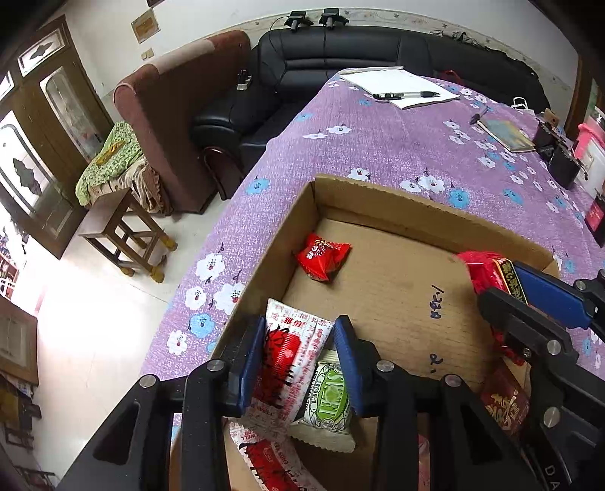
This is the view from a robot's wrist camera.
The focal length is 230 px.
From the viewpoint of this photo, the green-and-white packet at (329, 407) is 9 cm away.
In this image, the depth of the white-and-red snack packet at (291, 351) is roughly 11 cm.
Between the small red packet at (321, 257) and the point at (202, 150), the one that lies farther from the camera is the point at (202, 150).
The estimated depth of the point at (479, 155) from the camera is 20 cm.
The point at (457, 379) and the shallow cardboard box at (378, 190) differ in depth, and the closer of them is the point at (457, 379).
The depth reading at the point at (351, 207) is 16 cm.
